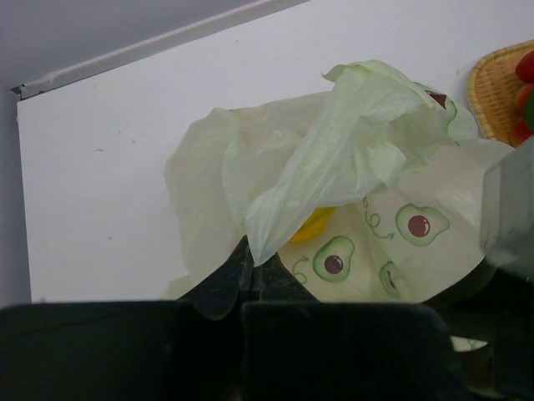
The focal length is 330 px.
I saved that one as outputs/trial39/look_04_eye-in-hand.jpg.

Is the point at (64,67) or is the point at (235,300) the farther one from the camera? The point at (64,67).
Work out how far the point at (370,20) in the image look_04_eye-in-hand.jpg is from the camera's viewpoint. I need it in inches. 18.3 in.
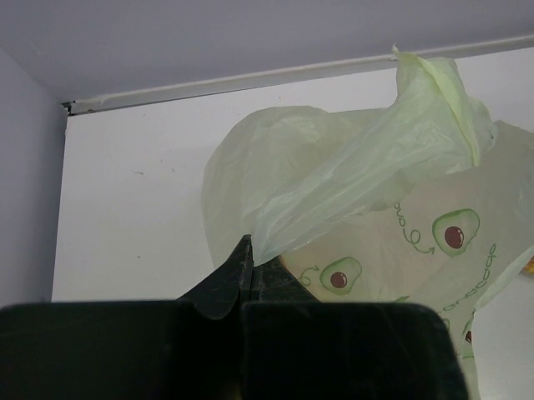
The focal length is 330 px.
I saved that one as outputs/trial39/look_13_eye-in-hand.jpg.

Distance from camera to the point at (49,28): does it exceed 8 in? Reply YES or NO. YES.
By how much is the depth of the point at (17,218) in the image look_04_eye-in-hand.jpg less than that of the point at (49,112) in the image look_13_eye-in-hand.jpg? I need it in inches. 3.3 in.
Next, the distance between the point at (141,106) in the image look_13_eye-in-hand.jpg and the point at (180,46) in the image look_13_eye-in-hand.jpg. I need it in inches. 4.9 in.
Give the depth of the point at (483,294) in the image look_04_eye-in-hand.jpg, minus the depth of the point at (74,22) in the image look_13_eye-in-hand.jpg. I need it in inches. -12.0 in.
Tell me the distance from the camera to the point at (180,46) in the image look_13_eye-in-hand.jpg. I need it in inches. 20.4 in.
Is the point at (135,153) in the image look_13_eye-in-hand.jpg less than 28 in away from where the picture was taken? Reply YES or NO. YES.
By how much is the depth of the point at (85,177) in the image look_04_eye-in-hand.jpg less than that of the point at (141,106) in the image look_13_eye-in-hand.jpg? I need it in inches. 3.7 in.
